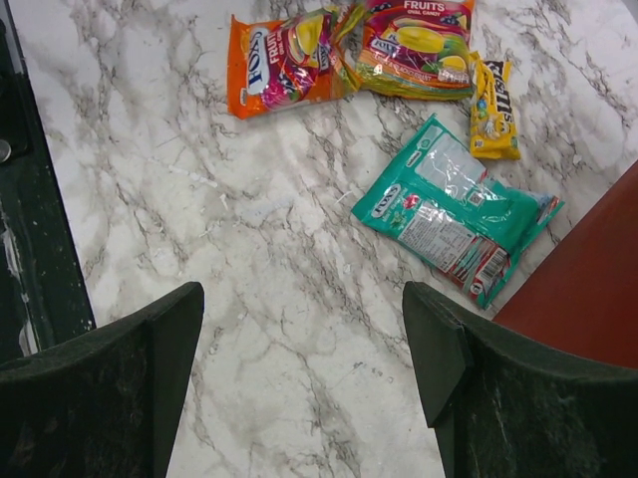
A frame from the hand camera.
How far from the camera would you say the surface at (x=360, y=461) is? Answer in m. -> Somewhere near 0.385 m.
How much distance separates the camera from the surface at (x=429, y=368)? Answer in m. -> 0.118 m.
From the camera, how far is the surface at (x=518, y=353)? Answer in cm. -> About 7.9 cm from the camera.
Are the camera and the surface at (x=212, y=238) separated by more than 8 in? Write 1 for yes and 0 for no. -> 1
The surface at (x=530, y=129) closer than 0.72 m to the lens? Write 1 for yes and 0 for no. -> 1
